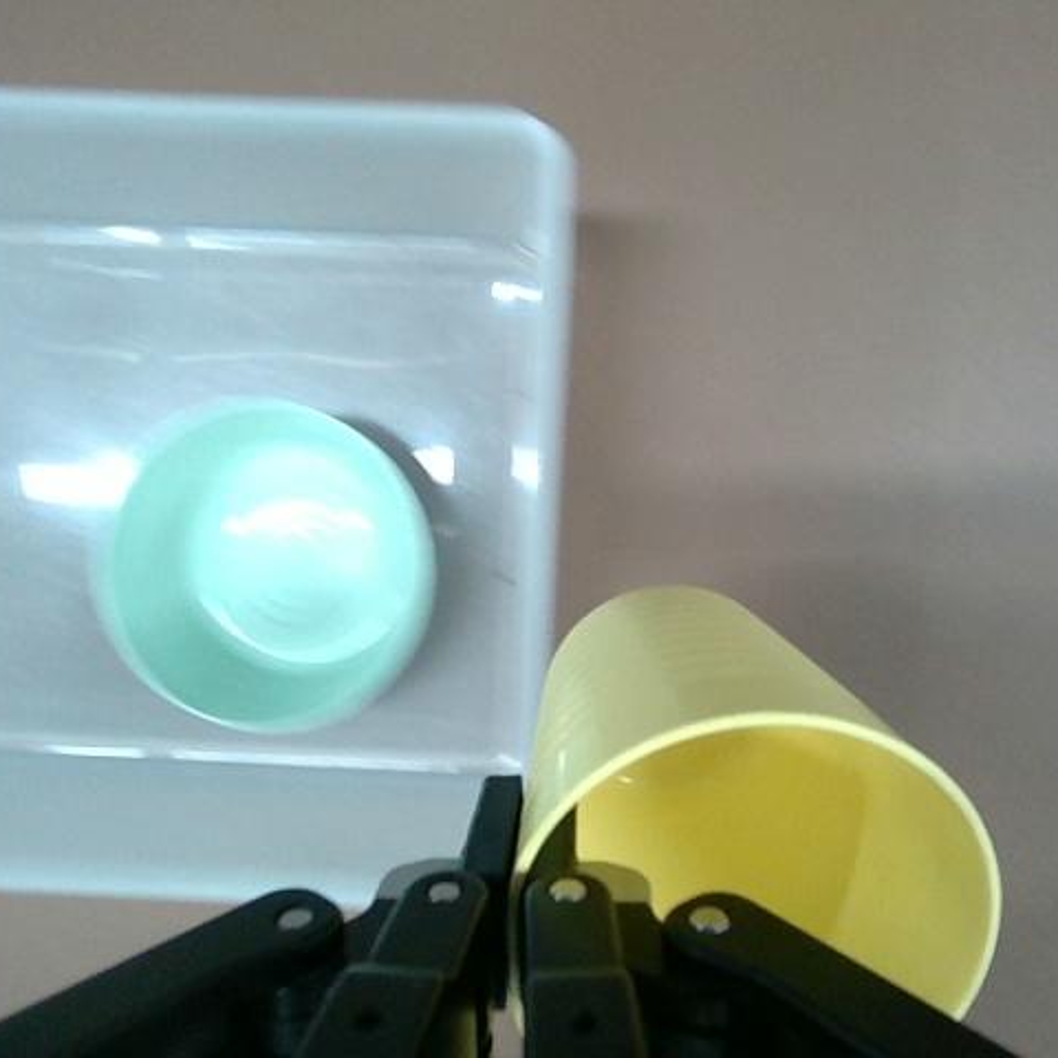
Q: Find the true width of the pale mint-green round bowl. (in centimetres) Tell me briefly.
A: Somewhere near 12.5 centimeters.
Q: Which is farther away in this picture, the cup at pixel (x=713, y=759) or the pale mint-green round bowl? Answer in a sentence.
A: The pale mint-green round bowl is more distant.
